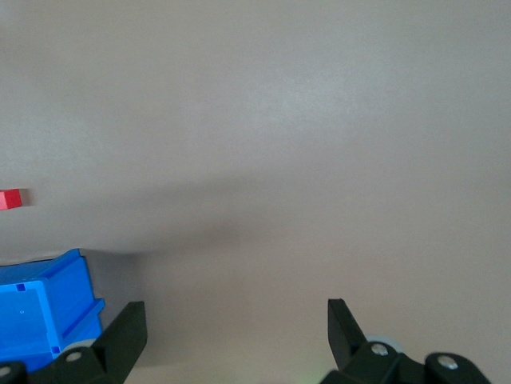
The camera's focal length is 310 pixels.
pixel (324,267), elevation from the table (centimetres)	0.0
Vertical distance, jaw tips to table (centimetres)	44.4
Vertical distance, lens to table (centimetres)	59.3
